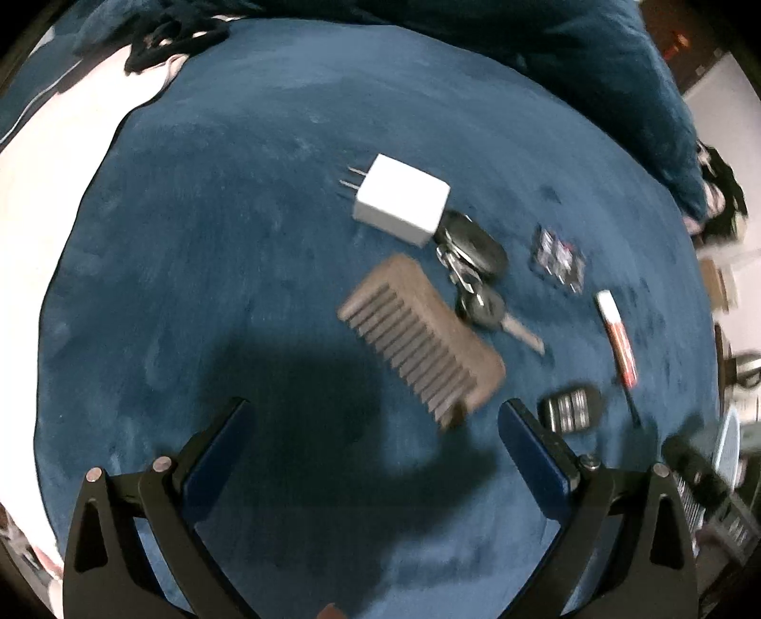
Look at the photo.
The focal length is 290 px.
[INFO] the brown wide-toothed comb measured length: 93 mm
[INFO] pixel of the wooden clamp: not in this picture
